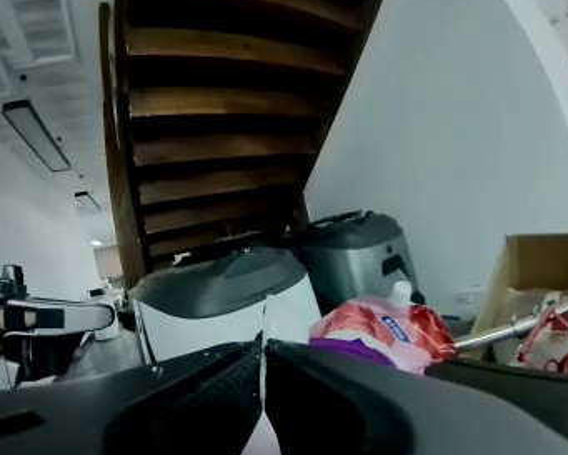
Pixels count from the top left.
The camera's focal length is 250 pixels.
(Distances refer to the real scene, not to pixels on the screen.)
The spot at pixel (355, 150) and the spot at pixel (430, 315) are 136 centimetres apart.
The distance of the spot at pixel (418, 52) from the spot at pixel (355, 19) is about 42 centimetres.
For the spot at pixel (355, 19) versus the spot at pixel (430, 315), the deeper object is the spot at pixel (355, 19).
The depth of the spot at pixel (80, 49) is 96 centimetres.
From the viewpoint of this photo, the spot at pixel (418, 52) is 101 centimetres away.
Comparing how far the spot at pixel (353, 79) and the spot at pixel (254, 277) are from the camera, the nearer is the spot at pixel (254, 277).
